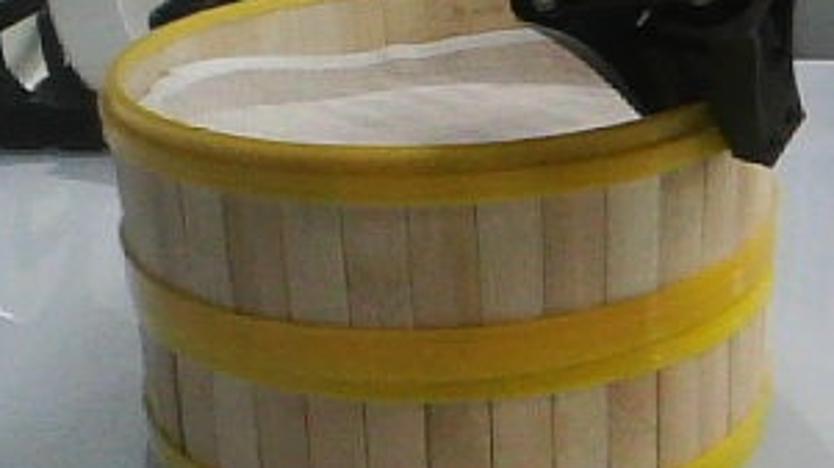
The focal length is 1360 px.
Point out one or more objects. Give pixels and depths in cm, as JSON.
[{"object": "bamboo steamer tray yellow rim", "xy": [425, 175], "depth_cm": 35.1}]
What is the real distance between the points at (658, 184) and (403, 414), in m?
0.10
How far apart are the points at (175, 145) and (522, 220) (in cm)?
9.9
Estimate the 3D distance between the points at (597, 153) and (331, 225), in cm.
7.2
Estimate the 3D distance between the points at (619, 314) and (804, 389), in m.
0.15
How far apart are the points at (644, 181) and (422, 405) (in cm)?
8.8
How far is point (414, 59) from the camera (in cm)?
54.8
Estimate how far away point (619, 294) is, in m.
0.38
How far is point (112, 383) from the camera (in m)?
0.52
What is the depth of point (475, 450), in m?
0.39
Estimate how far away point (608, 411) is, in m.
0.39
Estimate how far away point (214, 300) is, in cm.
38.2
